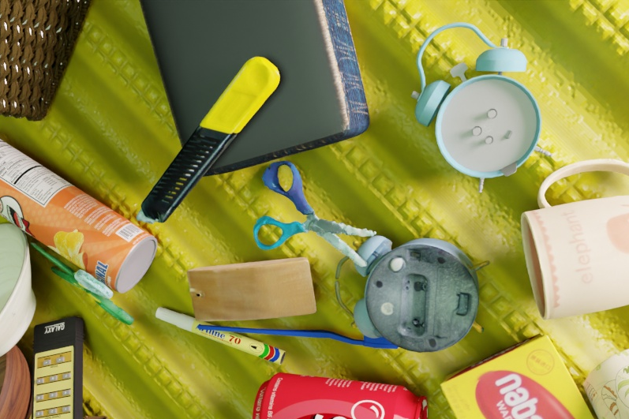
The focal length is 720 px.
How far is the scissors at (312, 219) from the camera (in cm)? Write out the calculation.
Edge pixels: (254, 238), (368, 262)
Physical size across the view ≈ 9.7 cm
Apparent size = √((368 − 254)² + (262 − 238)²) = 116 px
Depth = focal length × physical size / apparent size = 720 × 9.7 / 116 = 60.2 cm
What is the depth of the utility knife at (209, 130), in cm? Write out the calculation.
Edge pixels: (271, 62), (140, 221)
Physical size across the view ≈ 16.1 cm
Apparent size = √((271 − 140)² + (221 − 62)²) = 206 px
Depth = focal length × physical size / apparent size = 720 × 16.1 / 206 = 56.3 cm
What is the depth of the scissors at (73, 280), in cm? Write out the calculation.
Edge pixels: (30, 243), (133, 318)
Physical size across the view ≈ 12.2 cm
Apparent size = √((133 − 30)² + (318 − 243)²) = 127 px
Depth = focal length × physical size / apparent size = 720 × 12.2 / 127 = 69.2 cm
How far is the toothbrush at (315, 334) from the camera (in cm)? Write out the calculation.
Edge pixels: (199, 324), (397, 346)
Physical size across the view ≈ 18.0 cm
Apparent size = √((397 − 199)² + (346 − 324)²) = 199 px
Depth = focal length × physical size / apparent size = 720 × 18.0 / 199 = 65.1 cm
